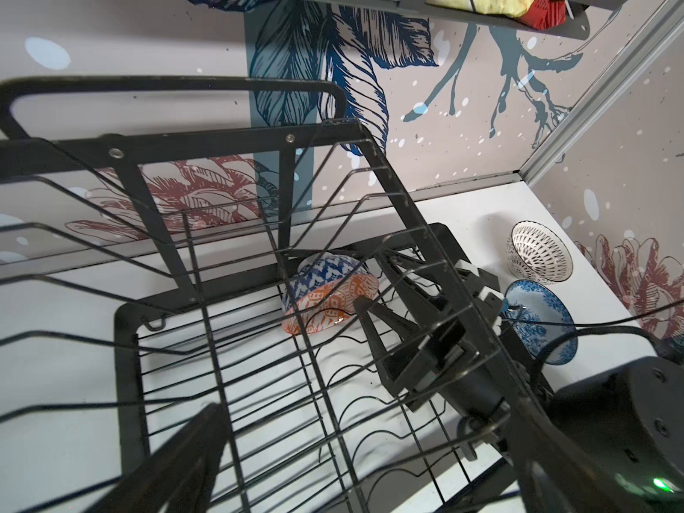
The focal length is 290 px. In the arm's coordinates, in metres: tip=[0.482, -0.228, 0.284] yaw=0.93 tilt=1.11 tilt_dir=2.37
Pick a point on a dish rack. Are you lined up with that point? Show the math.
Dish rack: pixel (322, 462)
Spot straight below the gripper: (296, 457)
Offset right in the image ≈ 0.027 m
Offset up in the image ≈ -0.005 m
Image right, in the arm's axes = (cos(yaw), sin(yaw)) = (cos(0.93), sin(0.93)) = (0.598, 0.802)
Image up, in the arm's axes = (-sin(yaw), cos(yaw)) = (-0.802, 0.598)
Move = offset right × image right + offset up × image up = 0.027 × (0.598, 0.802) + (-0.005) × (-0.802, 0.598) = (0.020, 0.019) m
Target = tip + move = (0.482, -0.228) + (0.020, 0.019) = (0.502, -0.209) m
Length of the move = √(0.020² + 0.019²) = 0.028 m
Lined up (within 0.02 m)? 0.028 ≥ 0.02, so no
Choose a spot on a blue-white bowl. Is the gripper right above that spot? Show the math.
Blue-white bowl: pixel (527, 294)
Spot straight below the gripper: (296, 457)
Offset right in the image ≈ 0.332 m
Offset up in the image ≈ 0.199 m
Image right, in the arm's axes = (cos(yaw), sin(yaw)) = (cos(0.93), sin(0.93)) = (0.598, 0.802)
Image up, in the arm's axes = (-sin(yaw), cos(yaw)) = (-0.802, 0.598)
Move = offset right × image right + offset up × image up = 0.332 × (0.598, 0.802) + 0.199 × (-0.802, 0.598) = (0.039, 0.385) m
Target = tip + move = (0.482, -0.228) + (0.039, 0.385) = (0.521, 0.157) m
Length of the move = √(0.039² + 0.385²) = 0.387 m
Lined up (within 0.02 m)? 0.387 ≥ 0.02, so no
